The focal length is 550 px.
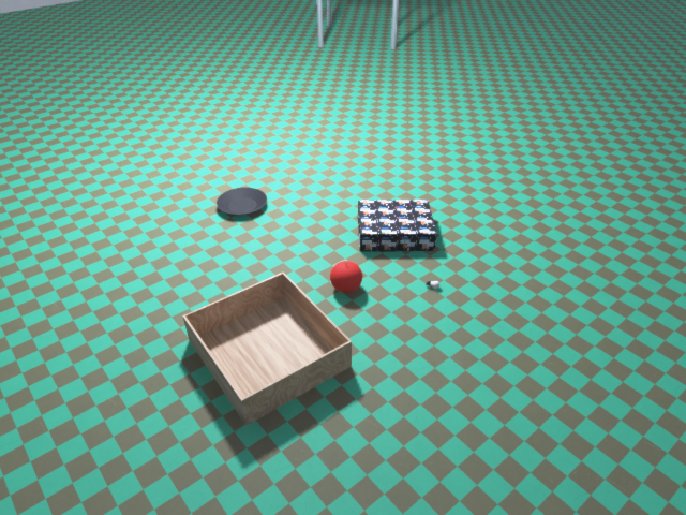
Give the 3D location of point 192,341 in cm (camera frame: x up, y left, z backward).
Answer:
(-18.6, 33.4, -121.1)

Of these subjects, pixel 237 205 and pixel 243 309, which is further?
pixel 237 205

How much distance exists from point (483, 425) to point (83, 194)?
4.553 feet

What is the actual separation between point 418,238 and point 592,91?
4.716ft

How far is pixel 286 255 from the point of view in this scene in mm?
1483

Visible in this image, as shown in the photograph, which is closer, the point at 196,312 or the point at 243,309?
the point at 196,312

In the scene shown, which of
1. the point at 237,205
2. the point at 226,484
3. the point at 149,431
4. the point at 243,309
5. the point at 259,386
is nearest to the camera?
the point at 226,484

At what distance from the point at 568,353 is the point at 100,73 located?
2394 millimetres

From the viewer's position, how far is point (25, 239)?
1.543 m

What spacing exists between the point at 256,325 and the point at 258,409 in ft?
0.834

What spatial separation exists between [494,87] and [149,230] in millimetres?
1641

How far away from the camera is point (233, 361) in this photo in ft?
3.900

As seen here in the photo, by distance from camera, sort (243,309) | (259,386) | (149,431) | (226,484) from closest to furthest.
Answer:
(226,484), (149,431), (259,386), (243,309)

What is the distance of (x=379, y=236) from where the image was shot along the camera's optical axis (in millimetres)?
1464

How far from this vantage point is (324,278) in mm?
1409

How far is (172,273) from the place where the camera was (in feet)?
4.683

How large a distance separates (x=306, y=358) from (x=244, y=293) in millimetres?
213

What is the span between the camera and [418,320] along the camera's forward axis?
1.289 metres

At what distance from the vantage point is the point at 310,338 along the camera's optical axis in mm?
1240

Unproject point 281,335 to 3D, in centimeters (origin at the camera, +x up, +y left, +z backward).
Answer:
(-17.8, 14.1, -124.8)

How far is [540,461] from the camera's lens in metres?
1.002

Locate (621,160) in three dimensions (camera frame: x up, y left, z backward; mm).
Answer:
(337, -966, -1897)

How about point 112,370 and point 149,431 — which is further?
point 112,370
